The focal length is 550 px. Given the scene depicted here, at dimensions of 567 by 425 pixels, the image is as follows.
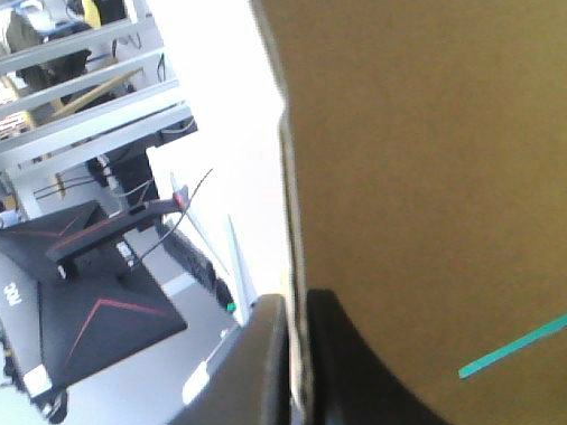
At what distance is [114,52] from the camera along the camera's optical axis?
9.768 feet

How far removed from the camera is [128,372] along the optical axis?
260.9 centimetres

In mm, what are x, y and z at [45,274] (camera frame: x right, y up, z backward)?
(-619, -161, -1475)

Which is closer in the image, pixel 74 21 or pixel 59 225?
pixel 59 225

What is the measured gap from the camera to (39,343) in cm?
131.0

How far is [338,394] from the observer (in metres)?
0.08

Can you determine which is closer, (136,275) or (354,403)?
(354,403)

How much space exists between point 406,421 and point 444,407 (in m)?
0.14

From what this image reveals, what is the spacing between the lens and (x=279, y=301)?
0.359ft

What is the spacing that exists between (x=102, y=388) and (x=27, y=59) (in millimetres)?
1493

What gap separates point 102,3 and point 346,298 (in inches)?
111.92

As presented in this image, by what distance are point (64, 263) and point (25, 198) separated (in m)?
0.45

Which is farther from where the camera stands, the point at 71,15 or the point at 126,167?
the point at 71,15

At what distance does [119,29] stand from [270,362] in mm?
2847

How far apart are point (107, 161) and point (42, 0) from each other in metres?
1.51

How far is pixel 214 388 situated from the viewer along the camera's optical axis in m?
0.08

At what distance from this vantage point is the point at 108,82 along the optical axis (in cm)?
260.4

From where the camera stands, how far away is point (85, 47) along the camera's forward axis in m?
2.66

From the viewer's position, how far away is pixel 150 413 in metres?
2.47

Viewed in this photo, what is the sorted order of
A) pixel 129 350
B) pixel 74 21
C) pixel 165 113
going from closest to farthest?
pixel 129 350
pixel 165 113
pixel 74 21

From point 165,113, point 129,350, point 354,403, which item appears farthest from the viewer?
point 165,113

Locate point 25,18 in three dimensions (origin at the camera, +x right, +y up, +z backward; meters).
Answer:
(-1.341, 1.014, -2.891)

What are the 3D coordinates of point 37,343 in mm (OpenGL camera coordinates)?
(-564, -301, -1311)
